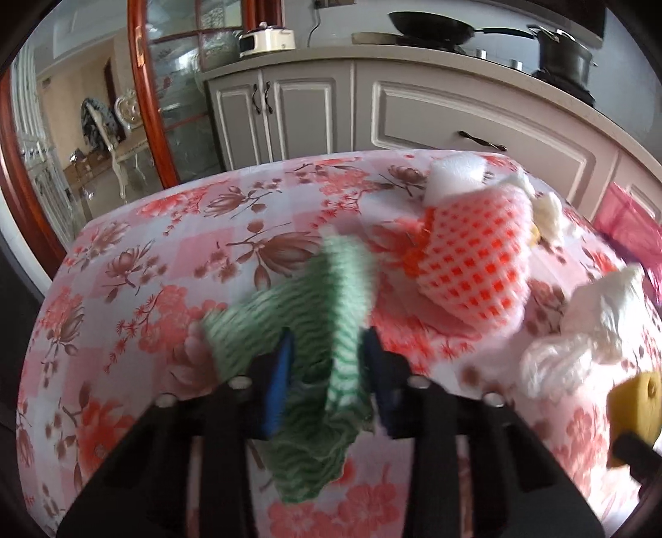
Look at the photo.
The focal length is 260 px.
distance to the spot at (520,184) minus distance to the green wavy-striped cloth at pixel (315,331) ... 0.074 m.
nearest to cam (the spot at (375,133)|the spot at (137,289)) ... The spot at (137,289).
d(the green wavy-striped cloth at pixel (315,331), the spot at (219,86)) ... 1.185 m.
the spot at (421,106)-the spot at (219,86) closer to camera ... The spot at (421,106).
the spot at (355,375) depth ... 0.100 m.
sensor-to-spot at (205,285) distance ... 0.175 m.
